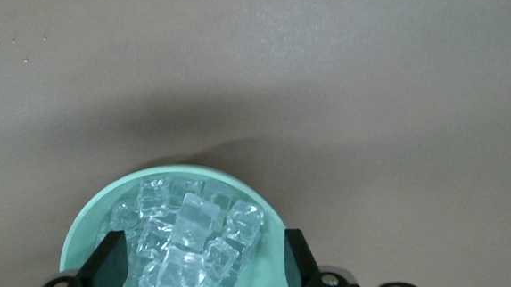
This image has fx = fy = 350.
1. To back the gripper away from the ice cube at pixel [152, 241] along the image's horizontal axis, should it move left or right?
right
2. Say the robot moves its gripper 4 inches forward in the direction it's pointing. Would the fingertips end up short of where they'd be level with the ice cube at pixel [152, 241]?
no
